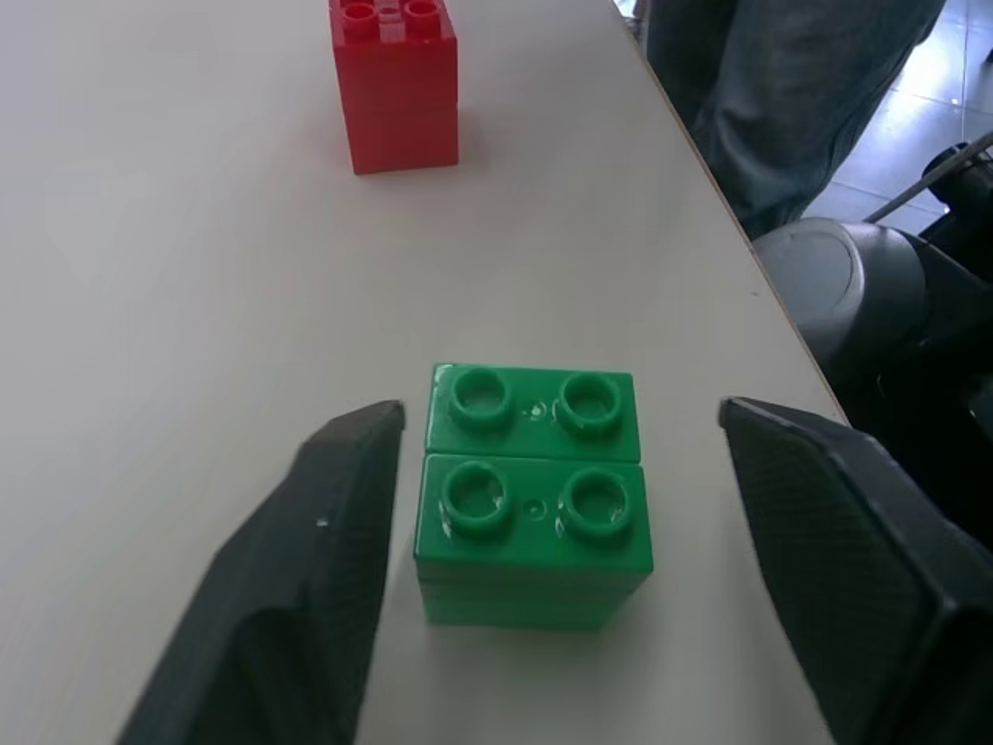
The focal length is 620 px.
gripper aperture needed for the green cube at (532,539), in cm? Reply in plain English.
3.4 centimetres or so.
